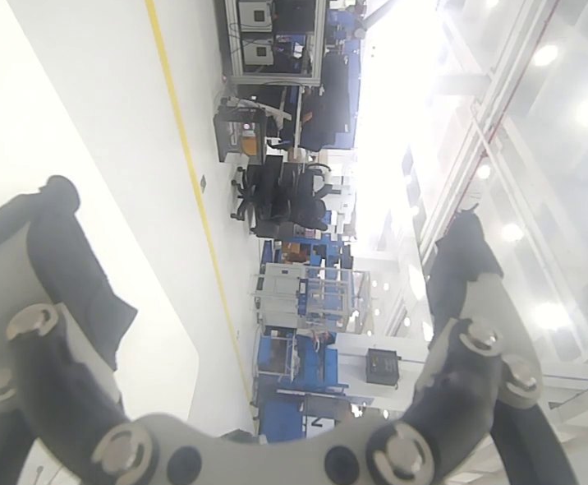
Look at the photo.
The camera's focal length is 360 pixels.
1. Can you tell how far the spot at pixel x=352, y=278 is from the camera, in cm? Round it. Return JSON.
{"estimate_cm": 634}
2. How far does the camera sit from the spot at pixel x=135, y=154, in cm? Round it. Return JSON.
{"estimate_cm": 185}
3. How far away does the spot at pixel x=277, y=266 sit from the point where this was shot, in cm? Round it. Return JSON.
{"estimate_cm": 591}
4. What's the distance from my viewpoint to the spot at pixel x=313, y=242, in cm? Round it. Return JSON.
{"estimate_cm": 636}
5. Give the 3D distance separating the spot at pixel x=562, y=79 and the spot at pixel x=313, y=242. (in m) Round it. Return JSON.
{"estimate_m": 4.29}
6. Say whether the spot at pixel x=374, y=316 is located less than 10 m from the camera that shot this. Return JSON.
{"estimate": true}
